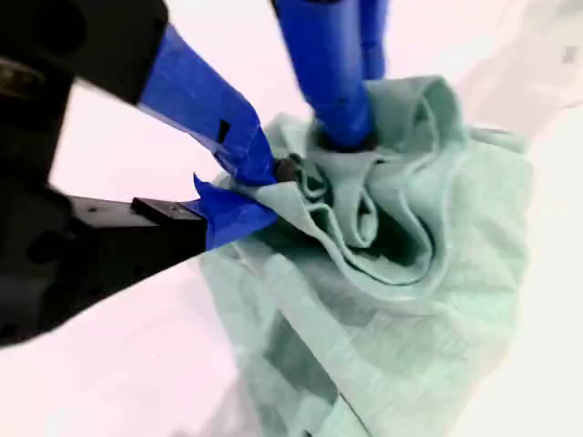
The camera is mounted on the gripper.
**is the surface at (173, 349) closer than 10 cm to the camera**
Nope.

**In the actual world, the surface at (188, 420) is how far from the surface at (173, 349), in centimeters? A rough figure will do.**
4

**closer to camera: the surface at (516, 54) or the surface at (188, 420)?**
surface at (188, 420)

